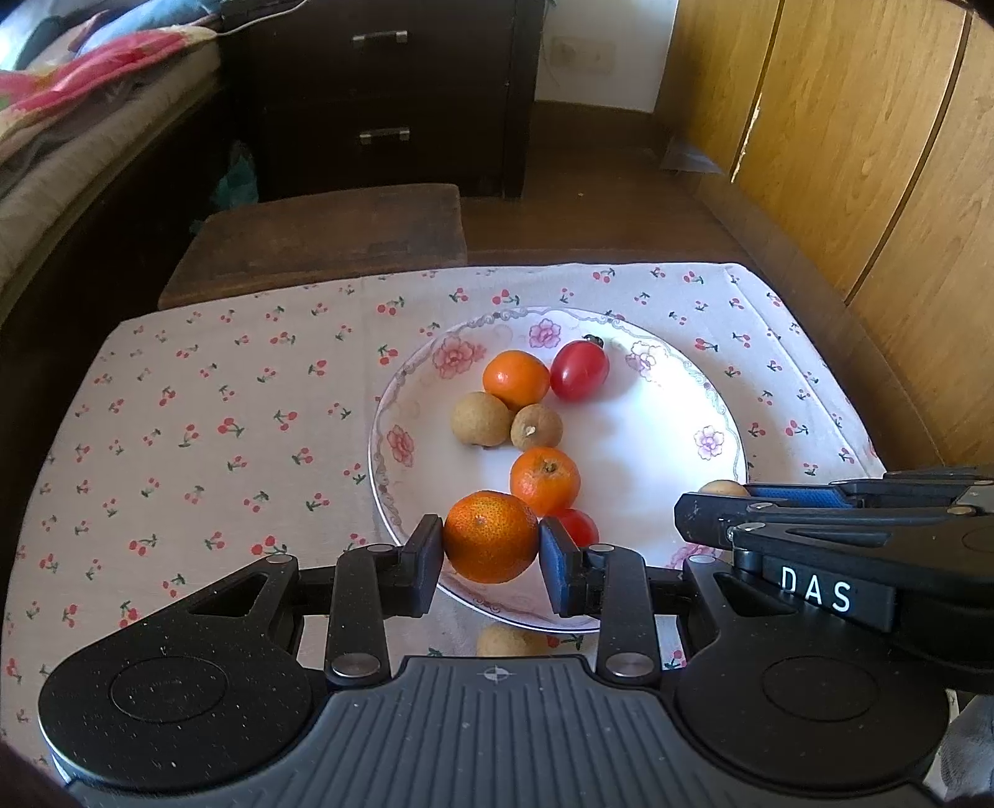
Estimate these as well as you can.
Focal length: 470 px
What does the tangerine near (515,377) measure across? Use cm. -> 3.3 centimetres.
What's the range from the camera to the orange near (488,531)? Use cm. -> 14.2 centimetres.
